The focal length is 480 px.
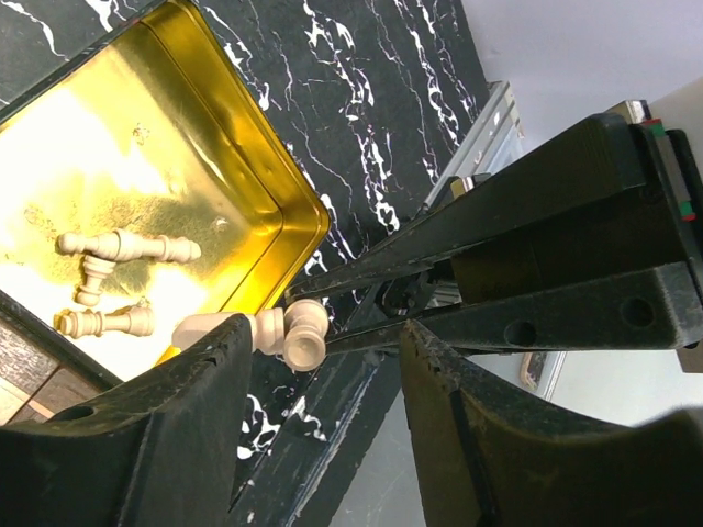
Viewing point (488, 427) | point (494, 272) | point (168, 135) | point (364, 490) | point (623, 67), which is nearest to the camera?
point (488, 427)

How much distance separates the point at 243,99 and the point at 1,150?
12.8 centimetres

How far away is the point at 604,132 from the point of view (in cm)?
12.8

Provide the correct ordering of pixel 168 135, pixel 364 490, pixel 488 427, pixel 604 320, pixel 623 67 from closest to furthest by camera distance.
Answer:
pixel 488 427
pixel 604 320
pixel 168 135
pixel 364 490
pixel 623 67

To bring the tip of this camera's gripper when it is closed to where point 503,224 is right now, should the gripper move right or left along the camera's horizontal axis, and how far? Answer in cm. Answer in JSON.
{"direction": "right", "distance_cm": 5.6}

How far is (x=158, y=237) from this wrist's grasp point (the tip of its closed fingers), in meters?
0.172

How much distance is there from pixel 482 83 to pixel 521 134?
132 millimetres

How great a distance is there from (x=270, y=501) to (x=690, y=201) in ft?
1.191

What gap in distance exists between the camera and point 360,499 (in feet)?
1.552

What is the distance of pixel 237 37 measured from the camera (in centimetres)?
32.8

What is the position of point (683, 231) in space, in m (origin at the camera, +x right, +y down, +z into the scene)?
(0.087, -0.009, 0.128)

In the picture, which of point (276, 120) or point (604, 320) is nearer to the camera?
point (604, 320)

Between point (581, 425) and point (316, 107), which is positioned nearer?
point (581, 425)

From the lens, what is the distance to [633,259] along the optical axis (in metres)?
0.139

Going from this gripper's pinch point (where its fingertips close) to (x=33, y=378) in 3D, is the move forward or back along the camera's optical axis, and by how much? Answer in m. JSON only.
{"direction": "forward", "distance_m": 0.072}

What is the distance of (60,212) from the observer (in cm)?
24.5

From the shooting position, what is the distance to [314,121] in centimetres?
39.1

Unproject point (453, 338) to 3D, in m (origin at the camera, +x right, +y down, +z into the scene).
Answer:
(0.033, 0.025, 0.159)

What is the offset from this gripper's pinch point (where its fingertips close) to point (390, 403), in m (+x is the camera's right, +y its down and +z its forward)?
(0.049, 0.128, 0.352)

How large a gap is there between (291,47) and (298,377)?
10.40 inches

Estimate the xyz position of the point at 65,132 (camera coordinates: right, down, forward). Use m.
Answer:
(-0.152, -0.070, 0.245)

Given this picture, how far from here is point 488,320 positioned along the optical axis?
0.153 metres

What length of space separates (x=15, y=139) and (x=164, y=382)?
0.689ft

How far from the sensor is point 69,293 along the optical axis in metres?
0.250

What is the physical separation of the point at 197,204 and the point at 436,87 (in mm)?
335

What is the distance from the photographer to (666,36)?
1.712 feet

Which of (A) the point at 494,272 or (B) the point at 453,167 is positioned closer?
(A) the point at 494,272
